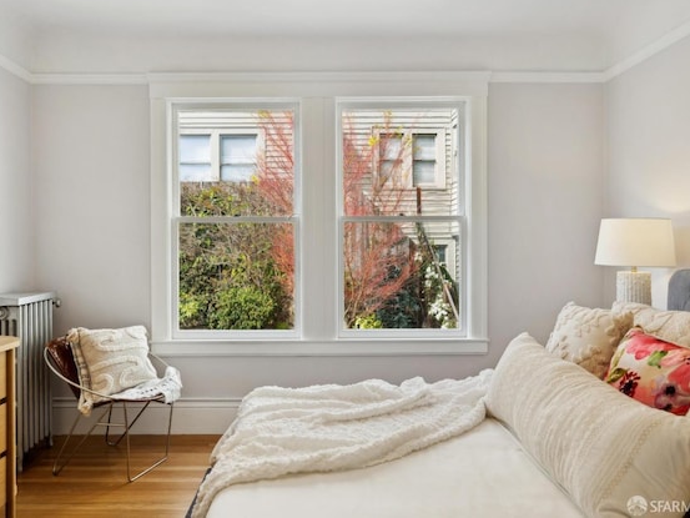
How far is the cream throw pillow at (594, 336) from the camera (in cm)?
202.9
